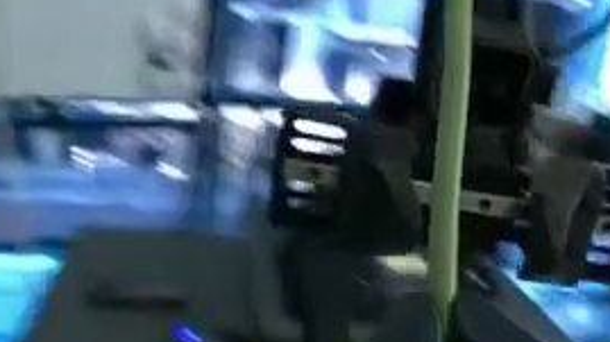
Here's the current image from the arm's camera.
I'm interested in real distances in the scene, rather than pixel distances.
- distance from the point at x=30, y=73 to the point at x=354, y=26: 1.39 m
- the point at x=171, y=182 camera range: 3.26 m
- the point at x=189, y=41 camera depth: 3.16 m
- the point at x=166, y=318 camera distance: 1.17 m
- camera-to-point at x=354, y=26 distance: 3.40 m
